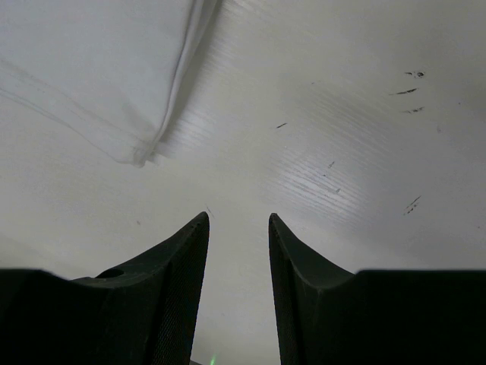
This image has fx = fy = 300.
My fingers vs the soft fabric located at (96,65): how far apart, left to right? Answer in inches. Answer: left: 3.9 inches
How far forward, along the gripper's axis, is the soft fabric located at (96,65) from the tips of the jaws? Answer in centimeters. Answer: about 10.7 centimeters
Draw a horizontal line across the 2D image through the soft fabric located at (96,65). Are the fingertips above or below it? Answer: below
